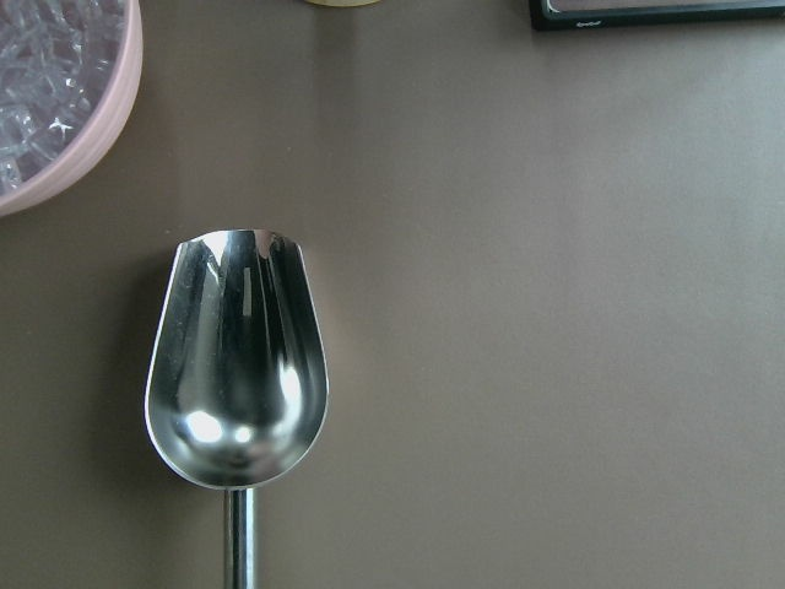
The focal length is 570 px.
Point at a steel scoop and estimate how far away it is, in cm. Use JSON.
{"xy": [236, 367], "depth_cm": 32.7}
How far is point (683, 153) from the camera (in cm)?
38.1
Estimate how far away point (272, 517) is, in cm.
35.0
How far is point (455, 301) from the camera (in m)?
0.364
